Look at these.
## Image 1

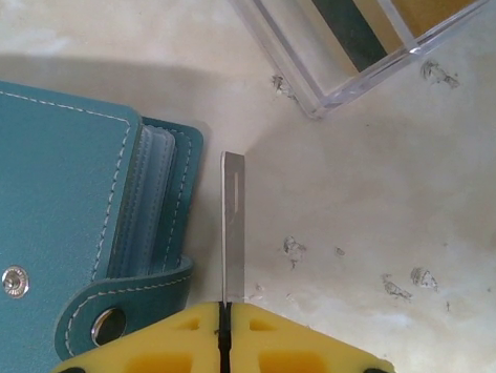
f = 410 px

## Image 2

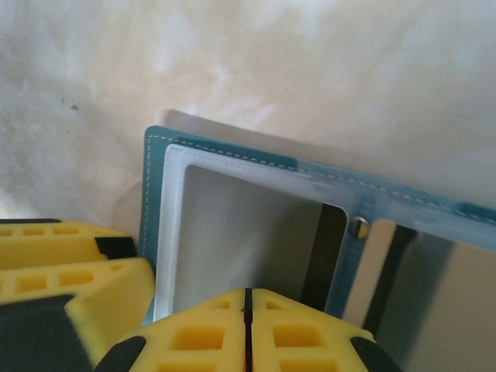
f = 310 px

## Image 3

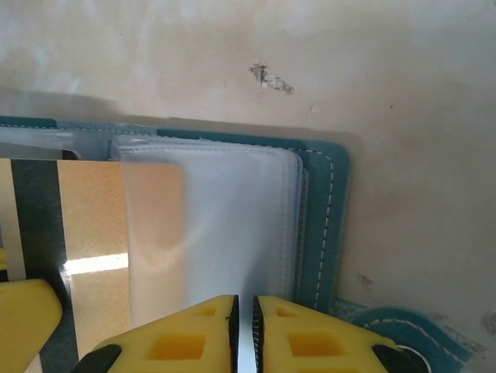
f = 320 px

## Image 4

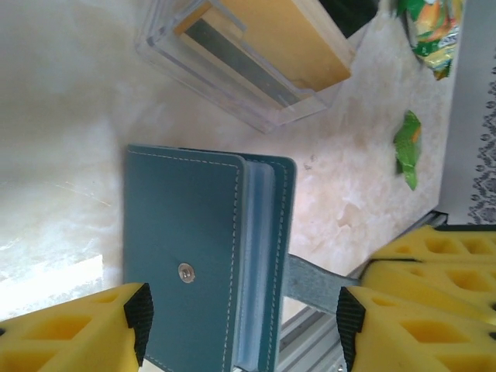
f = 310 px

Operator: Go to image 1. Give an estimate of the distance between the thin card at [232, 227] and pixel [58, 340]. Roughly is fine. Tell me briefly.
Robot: roughly 65 mm
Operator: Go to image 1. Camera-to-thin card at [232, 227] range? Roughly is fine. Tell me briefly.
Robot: The thin card at [232, 227] sits about 140 mm away.
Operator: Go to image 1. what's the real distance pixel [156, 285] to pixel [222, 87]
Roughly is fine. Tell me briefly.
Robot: About 68 mm apart.
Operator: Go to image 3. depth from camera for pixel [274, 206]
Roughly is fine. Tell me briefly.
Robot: Somewhere near 86 mm.
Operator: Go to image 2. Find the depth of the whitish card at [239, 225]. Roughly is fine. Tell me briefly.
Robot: About 97 mm.
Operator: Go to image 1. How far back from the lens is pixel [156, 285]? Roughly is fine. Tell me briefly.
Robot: 111 mm.
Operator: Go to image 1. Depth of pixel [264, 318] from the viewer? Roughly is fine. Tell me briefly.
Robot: The camera is 83 mm from pixel [264, 318].
